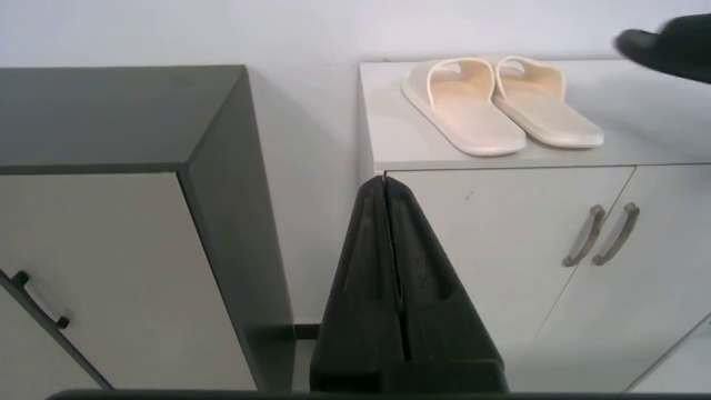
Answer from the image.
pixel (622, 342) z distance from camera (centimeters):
54.5
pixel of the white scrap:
not in frame
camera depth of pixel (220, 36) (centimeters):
47.3
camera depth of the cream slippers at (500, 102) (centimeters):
37.7
